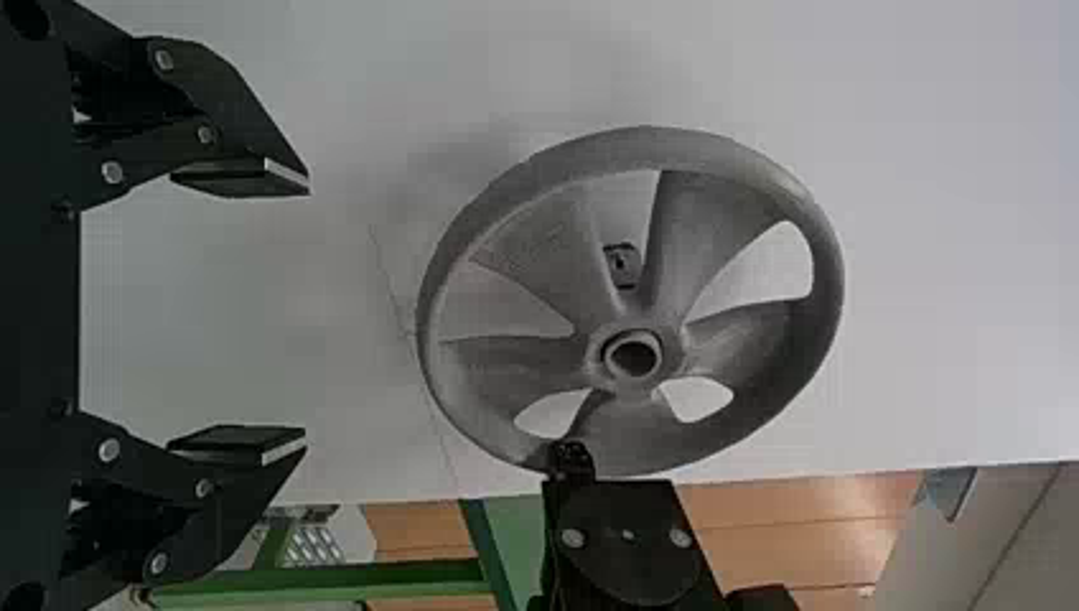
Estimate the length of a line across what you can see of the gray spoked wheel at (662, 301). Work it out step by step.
Physical span ≈ 25.6 cm
Opposite edges: (421, 301), (841, 301)
Span in pixels = 841 - 421 = 420 px
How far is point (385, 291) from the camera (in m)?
0.481
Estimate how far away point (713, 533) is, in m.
1.517
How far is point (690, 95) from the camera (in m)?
0.382
